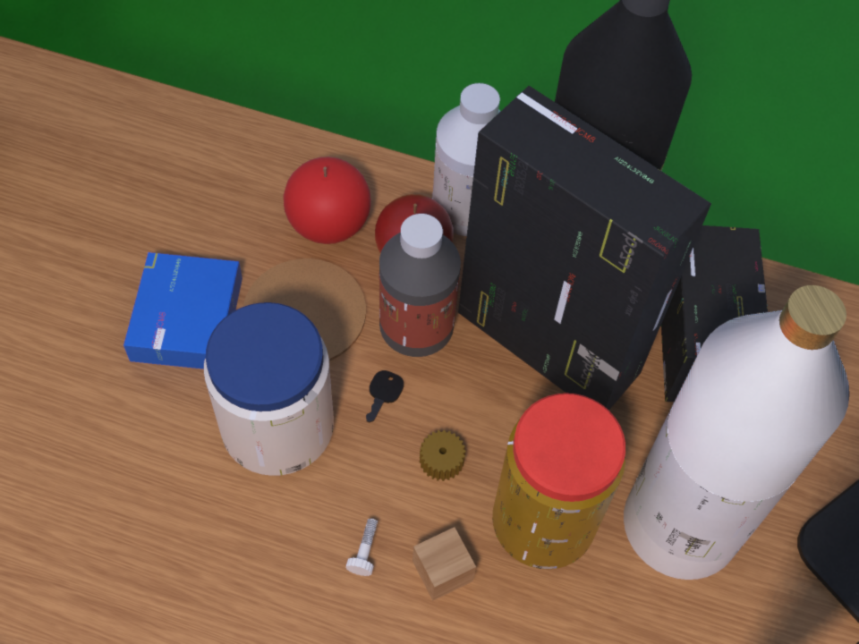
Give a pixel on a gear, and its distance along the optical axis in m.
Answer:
(442, 455), 0.865 m

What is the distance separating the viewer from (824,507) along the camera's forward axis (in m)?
0.864

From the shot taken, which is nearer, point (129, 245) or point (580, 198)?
point (580, 198)

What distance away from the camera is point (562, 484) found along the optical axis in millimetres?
721

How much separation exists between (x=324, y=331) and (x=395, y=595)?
22.3 centimetres

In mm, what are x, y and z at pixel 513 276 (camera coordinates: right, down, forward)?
(61, -33, 846)

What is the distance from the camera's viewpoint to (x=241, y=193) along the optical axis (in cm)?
100.2

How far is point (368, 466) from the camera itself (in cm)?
87.7

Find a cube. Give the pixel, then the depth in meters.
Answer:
(443, 563), 0.807 meters

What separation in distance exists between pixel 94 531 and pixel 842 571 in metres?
0.547

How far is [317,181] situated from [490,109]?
0.507ft

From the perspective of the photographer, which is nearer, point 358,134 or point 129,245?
point 129,245

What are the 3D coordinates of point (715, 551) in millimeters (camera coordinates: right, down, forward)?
(196, 157, 788)

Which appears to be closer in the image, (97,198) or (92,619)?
(92,619)

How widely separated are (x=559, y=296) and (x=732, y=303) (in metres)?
0.148

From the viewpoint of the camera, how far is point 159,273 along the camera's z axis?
92.5cm

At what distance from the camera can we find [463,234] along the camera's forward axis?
0.986 meters

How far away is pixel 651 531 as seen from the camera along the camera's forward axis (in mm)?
806

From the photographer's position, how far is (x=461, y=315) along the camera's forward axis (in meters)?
0.947
